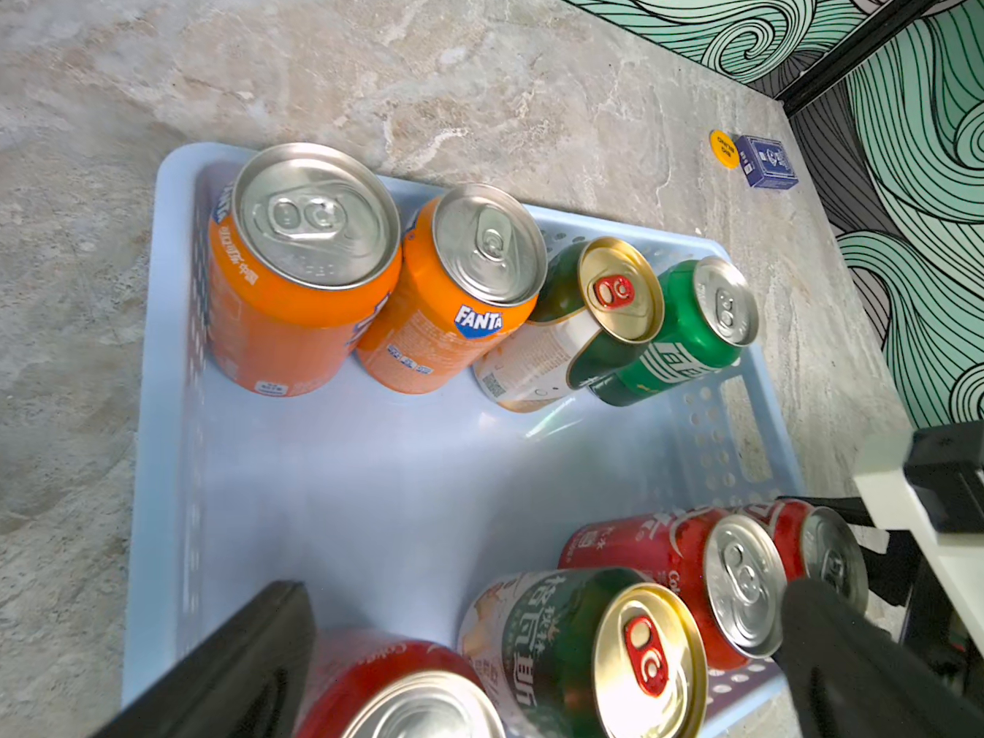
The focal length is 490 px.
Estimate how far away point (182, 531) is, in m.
0.155
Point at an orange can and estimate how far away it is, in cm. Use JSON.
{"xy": [473, 242], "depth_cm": 20.4}
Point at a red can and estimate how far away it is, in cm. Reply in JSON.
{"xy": [707, 552], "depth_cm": 21.2}
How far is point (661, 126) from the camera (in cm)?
54.8
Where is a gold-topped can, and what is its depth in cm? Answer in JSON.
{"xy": [589, 327], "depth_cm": 22.9}
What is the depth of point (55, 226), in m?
0.224
